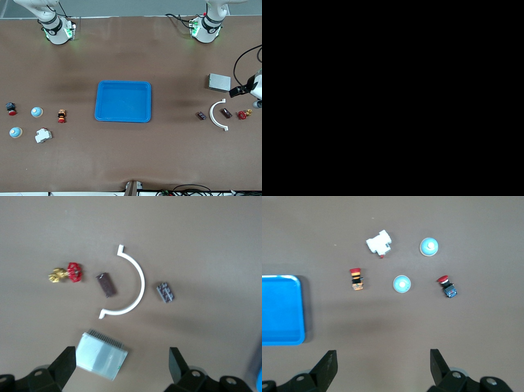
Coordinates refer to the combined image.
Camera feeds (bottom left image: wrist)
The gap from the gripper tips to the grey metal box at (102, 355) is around 29.3cm.
